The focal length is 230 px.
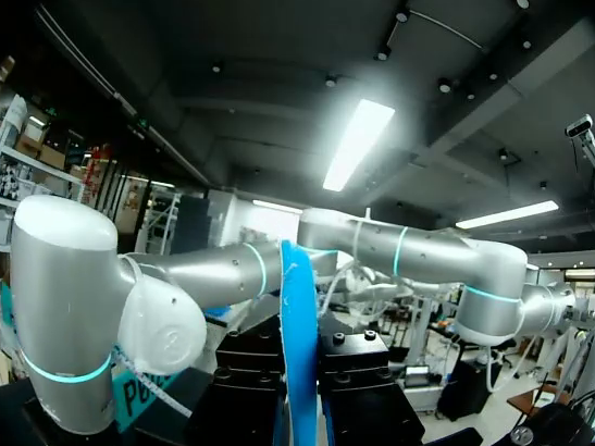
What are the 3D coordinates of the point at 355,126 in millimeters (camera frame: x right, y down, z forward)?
(515, -870, 1900)

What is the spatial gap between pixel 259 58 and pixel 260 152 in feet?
6.536

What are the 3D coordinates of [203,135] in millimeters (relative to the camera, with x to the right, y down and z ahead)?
(-1560, -1470, 3422)

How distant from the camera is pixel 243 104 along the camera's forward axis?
250.7cm

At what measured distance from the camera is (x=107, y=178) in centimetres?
277.3

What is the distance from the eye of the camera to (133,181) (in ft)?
10.963

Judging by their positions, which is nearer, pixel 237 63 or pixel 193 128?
pixel 237 63

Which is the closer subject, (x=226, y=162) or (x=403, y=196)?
(x=403, y=196)

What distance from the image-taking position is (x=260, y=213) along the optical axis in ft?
15.374

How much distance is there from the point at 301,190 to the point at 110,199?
360.2cm

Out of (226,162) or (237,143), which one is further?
(226,162)

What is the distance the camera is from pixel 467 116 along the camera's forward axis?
1.359 m

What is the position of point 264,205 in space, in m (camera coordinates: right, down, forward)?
(-0.673, -0.372, 4.718)

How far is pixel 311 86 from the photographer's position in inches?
80.72

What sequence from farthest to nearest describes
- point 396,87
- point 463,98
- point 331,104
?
point 331,104 → point 396,87 → point 463,98

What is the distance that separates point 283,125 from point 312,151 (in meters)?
0.646

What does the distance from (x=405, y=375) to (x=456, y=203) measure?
3070mm

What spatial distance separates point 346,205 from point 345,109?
94.55 inches

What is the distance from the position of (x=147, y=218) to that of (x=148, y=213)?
0.086 meters

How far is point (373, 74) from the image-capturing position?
1672 millimetres

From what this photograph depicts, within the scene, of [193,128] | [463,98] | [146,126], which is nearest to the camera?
[463,98]

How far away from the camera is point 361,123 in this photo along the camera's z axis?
182.6 cm

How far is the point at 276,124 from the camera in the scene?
2834 mm
